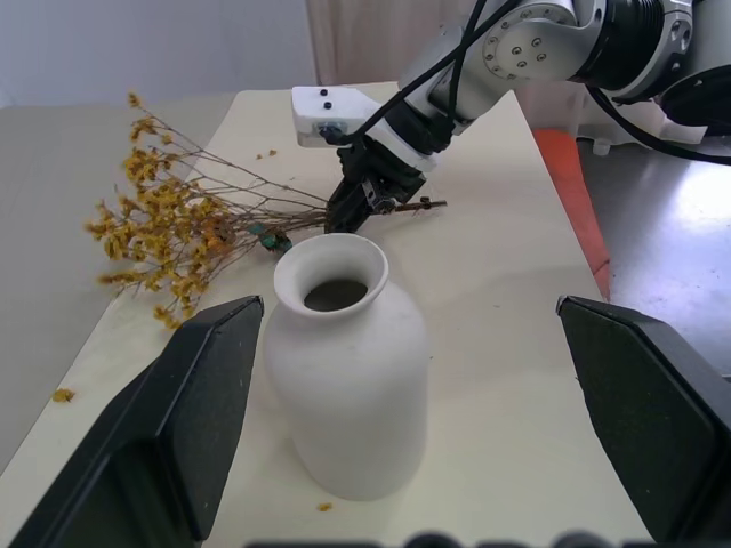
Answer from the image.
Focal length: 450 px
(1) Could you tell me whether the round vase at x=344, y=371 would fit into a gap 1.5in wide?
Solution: no
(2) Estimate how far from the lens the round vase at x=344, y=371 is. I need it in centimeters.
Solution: 17.8cm
